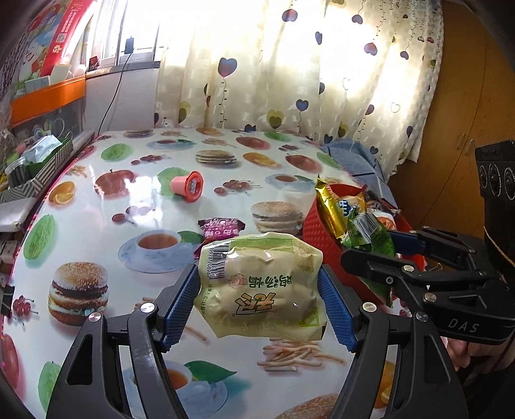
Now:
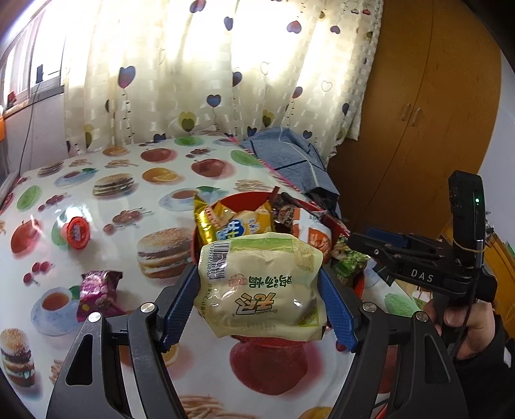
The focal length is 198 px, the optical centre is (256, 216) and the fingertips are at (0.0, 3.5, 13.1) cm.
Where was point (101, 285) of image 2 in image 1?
[232, 228]
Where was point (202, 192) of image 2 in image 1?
[299, 180]
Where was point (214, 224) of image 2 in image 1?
[334, 197]
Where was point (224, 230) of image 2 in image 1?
[336, 205]
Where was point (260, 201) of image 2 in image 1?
[354, 192]
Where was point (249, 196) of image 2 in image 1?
[345, 187]
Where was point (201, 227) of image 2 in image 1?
[321, 199]
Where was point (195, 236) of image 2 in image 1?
[315, 205]
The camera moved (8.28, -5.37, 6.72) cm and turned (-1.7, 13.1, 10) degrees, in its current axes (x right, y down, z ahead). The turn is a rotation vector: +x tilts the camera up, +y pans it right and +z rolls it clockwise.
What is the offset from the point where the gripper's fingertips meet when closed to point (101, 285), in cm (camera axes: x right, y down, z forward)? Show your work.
In image 1: (232, 228)
Lens distortion: too large to triangulate
Depth by eye: about 14.6 cm
Right of the camera: about -15.7 cm
Down from the camera: about 6.9 cm
Offset = (right, down, depth) - fingertips = (-15.7, 6.9, 14.6) - (0.0, 3.5, 13.1) = (-15.7, 3.4, 1.5) cm
Between the fingers? no
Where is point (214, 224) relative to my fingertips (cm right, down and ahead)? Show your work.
In image 1: (334, 197)
Lens distortion: too large to triangulate
Depth by eye: about 20.2 cm
Right of the camera = (x - centre x) * depth / focal length = (214 - 256) * 20.2 / 198 = -4.3 cm
Down from the camera = (y - centre y) * depth / focal length = (224 - 216) * 20.2 / 198 = 0.8 cm
Offset = (right, down, depth) - fingertips = (-4.3, 0.8, 20.2) - (0.0, 3.5, 13.1) = (-4.3, -2.7, 7.1) cm
Between the fingers? no
